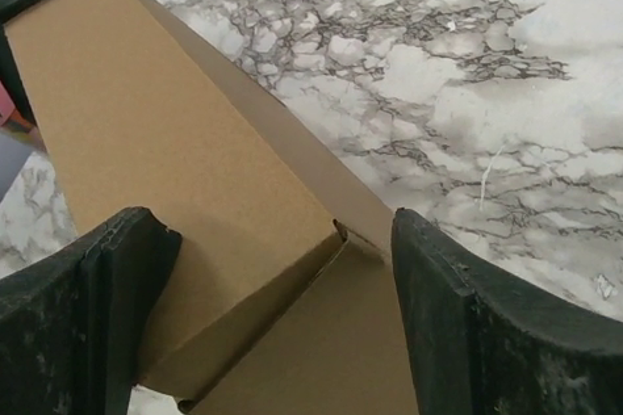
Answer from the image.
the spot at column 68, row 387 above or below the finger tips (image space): below
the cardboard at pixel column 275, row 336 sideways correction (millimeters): right 1
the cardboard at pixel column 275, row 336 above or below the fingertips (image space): below
